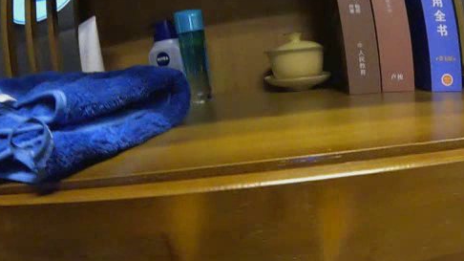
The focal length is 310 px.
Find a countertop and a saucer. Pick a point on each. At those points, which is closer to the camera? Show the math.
Countertop: at (362, 126), depth: about 17.4 cm
Saucer: at (297, 81), depth: about 36.4 cm
Comparison: 17.4 < 36.4
Closer: countertop
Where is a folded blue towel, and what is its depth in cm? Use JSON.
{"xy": [66, 121], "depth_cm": 16.6}
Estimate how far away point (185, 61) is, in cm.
37.5
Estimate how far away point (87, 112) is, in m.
0.174
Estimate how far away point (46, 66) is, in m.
0.328
